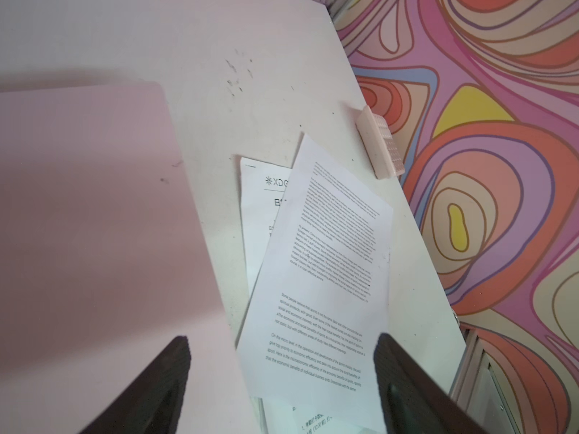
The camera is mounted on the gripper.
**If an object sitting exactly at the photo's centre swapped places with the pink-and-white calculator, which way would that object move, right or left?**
Right.

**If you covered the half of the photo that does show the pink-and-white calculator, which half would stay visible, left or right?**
Left.

